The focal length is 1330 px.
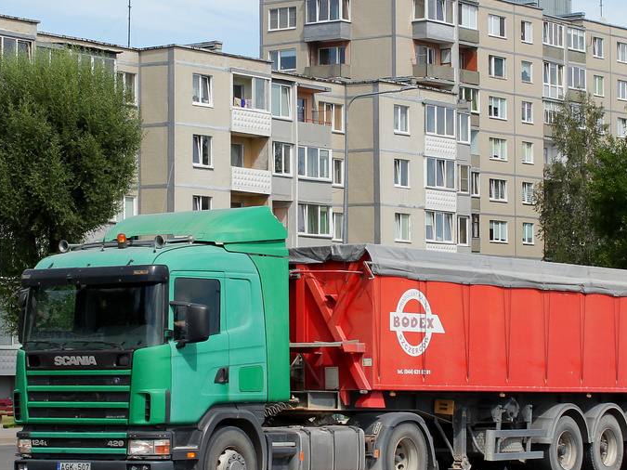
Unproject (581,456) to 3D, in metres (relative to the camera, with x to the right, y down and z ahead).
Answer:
(4.13, 3.42, 20.64)

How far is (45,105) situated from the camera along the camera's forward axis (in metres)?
46.9

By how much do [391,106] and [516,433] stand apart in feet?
180

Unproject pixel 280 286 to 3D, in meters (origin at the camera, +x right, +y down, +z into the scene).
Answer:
(-0.42, 0.65, 16.78)

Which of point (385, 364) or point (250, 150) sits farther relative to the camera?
point (250, 150)

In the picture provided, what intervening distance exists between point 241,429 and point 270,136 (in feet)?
163

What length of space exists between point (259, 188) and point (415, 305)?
4667cm

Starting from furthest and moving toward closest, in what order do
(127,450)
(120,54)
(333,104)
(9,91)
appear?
1. (333,104)
2. (120,54)
3. (9,91)
4. (127,450)

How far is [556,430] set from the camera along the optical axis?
20164mm

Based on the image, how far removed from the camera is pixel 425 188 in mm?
74723

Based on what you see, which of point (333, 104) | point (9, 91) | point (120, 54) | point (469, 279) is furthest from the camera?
point (333, 104)

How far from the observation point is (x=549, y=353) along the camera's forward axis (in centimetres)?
2027

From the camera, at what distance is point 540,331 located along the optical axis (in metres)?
20.2

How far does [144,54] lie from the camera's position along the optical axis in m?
61.6

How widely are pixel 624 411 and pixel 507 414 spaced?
330 cm

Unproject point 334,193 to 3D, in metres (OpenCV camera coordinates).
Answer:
(1.15, -2.24, 71.91)

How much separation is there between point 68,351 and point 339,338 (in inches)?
149

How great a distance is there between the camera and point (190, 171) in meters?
61.3

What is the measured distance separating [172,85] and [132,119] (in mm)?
12381

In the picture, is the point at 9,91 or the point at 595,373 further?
the point at 9,91

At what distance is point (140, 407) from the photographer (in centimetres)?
1478

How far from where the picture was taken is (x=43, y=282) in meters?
15.7

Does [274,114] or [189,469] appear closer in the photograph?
[189,469]
